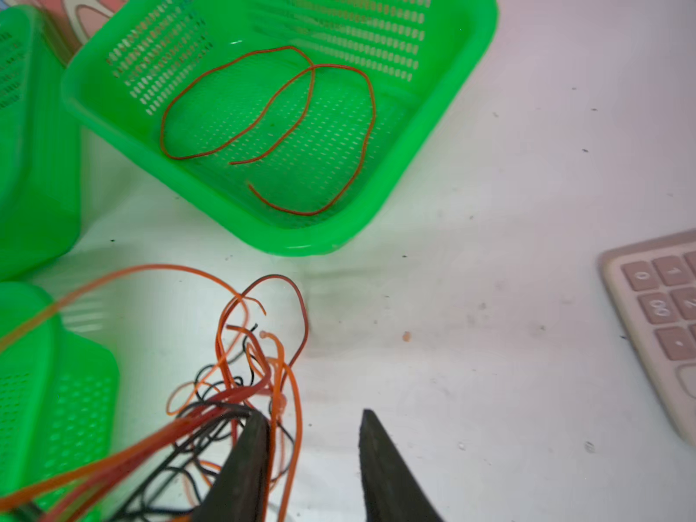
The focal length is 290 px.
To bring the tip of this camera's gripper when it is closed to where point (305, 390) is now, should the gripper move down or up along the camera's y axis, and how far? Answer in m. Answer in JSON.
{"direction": "down", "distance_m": 0.050}

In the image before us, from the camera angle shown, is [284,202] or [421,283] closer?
[421,283]

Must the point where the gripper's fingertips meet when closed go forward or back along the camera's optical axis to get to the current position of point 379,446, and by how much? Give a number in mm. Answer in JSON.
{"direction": "back", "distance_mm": 17}

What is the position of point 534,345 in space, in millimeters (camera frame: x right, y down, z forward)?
(135, 58, 238)

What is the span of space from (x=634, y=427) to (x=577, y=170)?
0.19 metres

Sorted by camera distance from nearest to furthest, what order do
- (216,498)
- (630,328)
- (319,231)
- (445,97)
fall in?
(216,498), (319,231), (445,97), (630,328)

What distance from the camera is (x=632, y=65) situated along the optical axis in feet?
1.04

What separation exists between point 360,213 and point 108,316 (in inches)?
11.26

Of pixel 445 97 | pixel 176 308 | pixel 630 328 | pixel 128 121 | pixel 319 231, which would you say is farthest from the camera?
pixel 128 121

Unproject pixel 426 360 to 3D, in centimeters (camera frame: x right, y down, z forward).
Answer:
(5.9, 7.3, 23.9)

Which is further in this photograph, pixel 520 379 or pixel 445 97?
pixel 520 379

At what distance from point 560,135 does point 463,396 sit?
9.44 inches

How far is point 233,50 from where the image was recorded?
0.39 metres

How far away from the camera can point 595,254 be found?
0.26 meters

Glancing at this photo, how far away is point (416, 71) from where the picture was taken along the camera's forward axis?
0.31 metres

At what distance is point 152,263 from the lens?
292 mm

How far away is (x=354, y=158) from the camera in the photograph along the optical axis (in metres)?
0.31

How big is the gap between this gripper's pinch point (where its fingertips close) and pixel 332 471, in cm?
15.7

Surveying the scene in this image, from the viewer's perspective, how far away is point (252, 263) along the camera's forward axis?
281 millimetres

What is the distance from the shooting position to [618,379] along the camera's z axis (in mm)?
226

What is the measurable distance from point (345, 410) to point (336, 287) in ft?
0.31

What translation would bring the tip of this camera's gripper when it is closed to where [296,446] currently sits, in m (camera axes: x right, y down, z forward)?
(-0.027, 0.085, 0.131)

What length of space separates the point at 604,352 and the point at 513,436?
8.6cm

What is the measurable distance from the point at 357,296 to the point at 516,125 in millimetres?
221

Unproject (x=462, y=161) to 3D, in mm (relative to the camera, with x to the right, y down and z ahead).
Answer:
(107, -90, 298)

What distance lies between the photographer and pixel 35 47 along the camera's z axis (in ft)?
0.99

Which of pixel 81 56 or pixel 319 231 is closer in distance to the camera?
pixel 319 231
